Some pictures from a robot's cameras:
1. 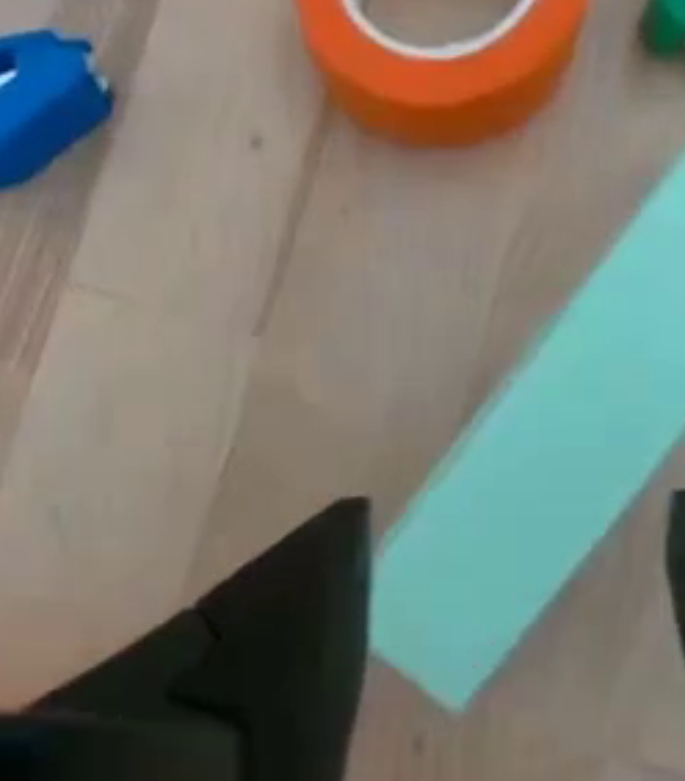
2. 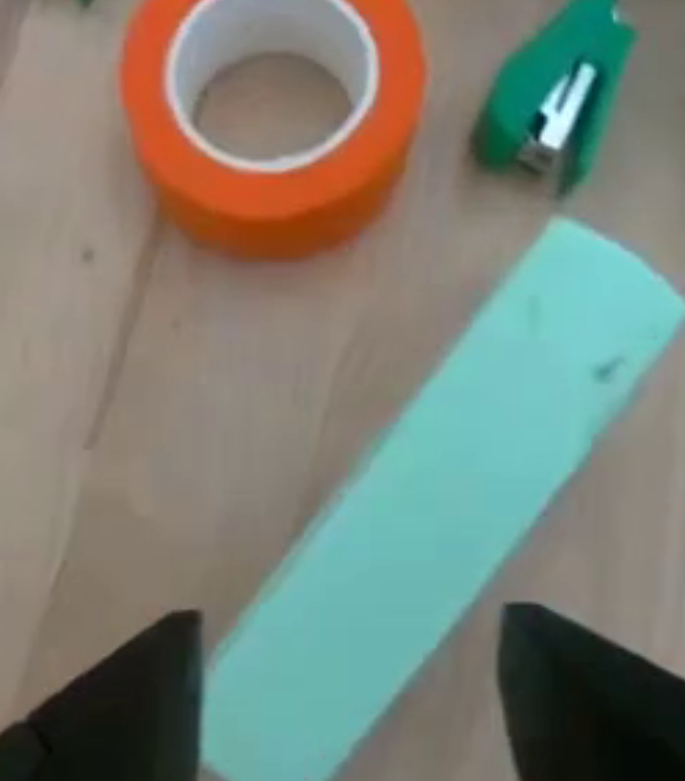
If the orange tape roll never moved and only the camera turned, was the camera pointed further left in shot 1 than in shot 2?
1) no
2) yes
2
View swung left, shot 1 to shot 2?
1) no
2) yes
1
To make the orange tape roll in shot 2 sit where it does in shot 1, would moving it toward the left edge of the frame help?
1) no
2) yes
1
